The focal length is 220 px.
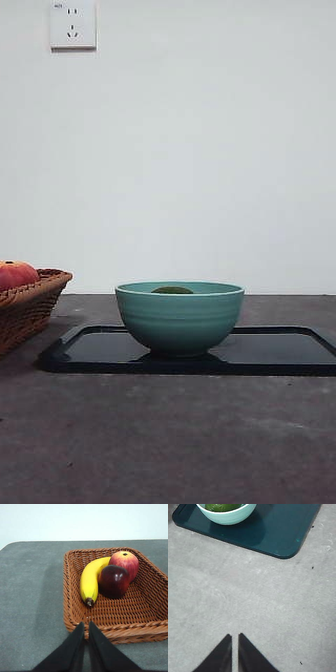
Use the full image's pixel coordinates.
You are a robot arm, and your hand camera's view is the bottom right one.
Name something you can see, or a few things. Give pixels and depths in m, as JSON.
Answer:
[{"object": "dark tray", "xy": [283, 516], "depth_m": 0.418}]

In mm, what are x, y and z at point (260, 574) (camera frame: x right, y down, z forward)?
(15, -23, 370)

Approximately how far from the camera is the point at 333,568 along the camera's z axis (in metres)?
0.362

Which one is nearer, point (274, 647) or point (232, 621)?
point (274, 647)

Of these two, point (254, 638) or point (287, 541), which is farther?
point (287, 541)

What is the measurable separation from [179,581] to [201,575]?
0.041 m

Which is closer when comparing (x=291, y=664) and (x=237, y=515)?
(x=291, y=664)

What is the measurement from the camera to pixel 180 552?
16.11 inches

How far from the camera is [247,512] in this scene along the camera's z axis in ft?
1.261

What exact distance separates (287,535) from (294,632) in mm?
175

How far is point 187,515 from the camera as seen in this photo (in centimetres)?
44.8

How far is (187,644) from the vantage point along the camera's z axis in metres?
0.327

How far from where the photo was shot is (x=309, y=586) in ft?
1.153

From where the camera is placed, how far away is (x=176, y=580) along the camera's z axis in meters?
0.381

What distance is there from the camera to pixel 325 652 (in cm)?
30.6

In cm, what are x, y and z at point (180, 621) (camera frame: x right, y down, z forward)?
(-11.5, 5.4, 34.5)

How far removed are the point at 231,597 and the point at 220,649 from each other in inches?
10.09

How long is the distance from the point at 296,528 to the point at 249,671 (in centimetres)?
35.5
